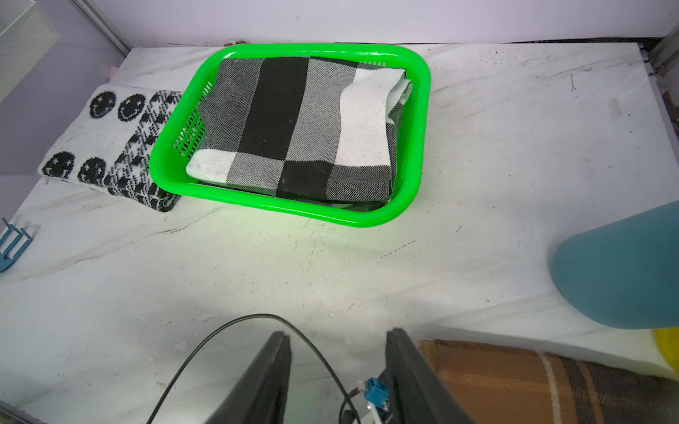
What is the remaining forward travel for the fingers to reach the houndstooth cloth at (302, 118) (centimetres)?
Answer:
roughly 31.5 cm
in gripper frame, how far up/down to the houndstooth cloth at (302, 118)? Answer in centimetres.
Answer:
4.2 cm up
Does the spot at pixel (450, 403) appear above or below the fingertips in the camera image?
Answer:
below
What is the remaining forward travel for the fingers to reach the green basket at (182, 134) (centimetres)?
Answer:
roughly 32.3 cm
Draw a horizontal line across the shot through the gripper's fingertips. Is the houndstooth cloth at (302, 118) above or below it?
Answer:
above
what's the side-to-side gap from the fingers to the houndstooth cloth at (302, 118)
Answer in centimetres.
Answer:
5.2 cm to the left
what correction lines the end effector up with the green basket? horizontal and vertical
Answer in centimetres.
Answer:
24.6 cm to the left, 1.8 cm up
